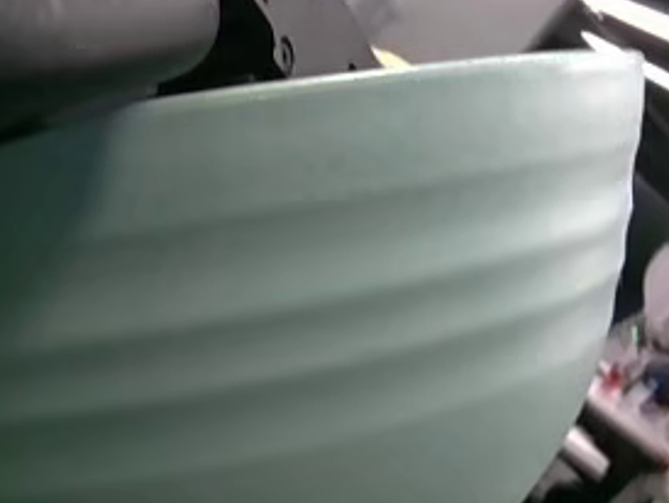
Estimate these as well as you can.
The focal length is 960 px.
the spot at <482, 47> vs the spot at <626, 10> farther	spot at <626, 10>
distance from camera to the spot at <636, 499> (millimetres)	3027
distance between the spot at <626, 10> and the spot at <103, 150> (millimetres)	6147
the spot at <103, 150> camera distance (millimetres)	78
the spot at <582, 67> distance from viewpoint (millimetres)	104
